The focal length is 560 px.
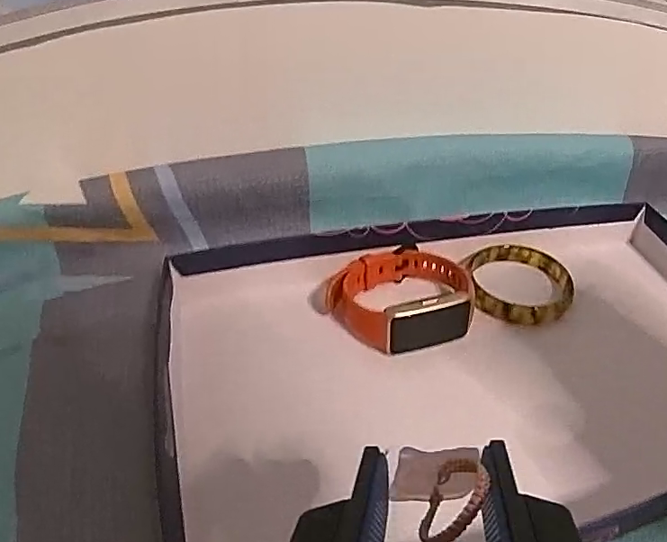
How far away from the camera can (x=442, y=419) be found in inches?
8.91

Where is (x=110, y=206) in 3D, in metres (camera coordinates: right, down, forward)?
(-0.140, -0.041, 0.324)

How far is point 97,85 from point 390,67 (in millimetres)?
183

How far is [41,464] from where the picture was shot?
0.208 meters

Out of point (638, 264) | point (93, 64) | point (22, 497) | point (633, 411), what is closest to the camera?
point (22, 497)

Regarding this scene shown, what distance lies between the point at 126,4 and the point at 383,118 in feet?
0.592

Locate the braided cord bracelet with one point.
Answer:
(455, 500)

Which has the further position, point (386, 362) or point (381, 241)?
point (381, 241)

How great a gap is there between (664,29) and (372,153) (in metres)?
0.257

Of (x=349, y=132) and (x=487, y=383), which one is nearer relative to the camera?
(x=487, y=383)

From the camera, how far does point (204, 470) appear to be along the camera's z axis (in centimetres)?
20.9

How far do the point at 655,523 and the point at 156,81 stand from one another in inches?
13.63

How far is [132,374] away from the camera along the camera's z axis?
251 millimetres

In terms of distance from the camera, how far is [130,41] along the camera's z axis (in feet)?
0.962

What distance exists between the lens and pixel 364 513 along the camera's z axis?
0.094 m

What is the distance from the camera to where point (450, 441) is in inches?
8.53

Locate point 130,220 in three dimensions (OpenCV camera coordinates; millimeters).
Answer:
(-128, -33, 332)

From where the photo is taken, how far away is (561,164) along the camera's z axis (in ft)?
1.238
